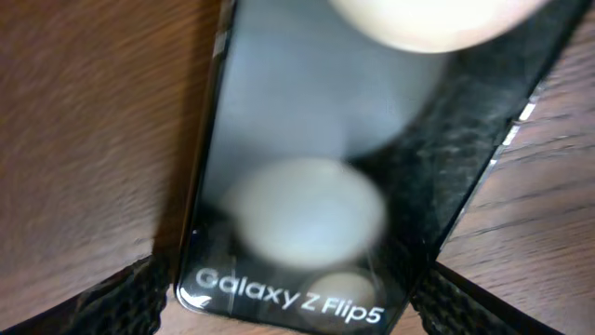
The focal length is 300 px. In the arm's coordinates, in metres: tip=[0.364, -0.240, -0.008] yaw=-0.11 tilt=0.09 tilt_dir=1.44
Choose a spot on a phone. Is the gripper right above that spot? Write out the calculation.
Phone: at (358, 126)
Spot straight below the gripper: (295, 275)
Offset right in the picture ≈ 0.014 m
Offset up in the picture ≈ 0.050 m
Picture right, in the arm's axes = (cos(yaw), sin(yaw)) = (cos(-0.11), sin(-0.11)) = (0.994, -0.110)
Picture up, in the arm's axes = (-sin(yaw), cos(yaw)) = (0.110, 0.994)
Move = offset right × picture right + offset up × picture up = 0.014 × (0.994, -0.110) + 0.050 × (0.110, 0.994) = (0.019, 0.048) m
Target = tip + move = (0.364, -0.240) + (0.019, 0.048) = (0.383, -0.192) m
Length of the move = √(0.019² + 0.048²) = 0.052 m
Lined up (within 0.02 m)? 0.052 ≥ 0.02, so no
